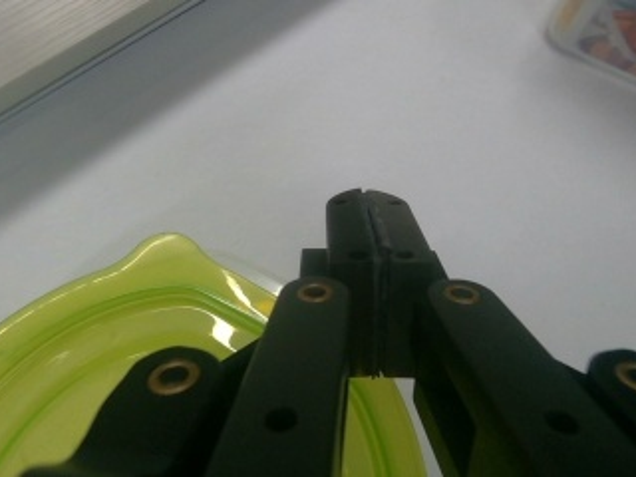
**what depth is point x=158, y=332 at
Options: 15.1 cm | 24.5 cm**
15.1 cm

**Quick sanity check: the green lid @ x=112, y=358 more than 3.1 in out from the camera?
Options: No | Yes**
Yes

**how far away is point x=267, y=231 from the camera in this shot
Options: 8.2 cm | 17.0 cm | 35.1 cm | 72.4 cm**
17.0 cm

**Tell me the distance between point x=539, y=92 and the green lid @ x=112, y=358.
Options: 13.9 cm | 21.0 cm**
21.0 cm

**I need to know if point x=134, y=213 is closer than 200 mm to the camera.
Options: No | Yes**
Yes

